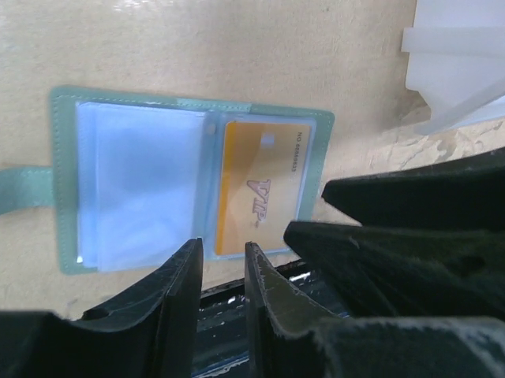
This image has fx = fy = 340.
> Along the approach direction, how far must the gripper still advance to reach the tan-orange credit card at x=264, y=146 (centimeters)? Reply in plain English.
The approach-axis offset between the TCP and the tan-orange credit card is 7.8 centimetres.
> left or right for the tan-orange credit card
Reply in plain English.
With the gripper as reference, the tan-orange credit card sits to the right.
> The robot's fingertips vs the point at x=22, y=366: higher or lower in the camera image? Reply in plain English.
The robot's fingertips are higher in the camera image.
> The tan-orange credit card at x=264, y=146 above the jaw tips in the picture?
Yes.
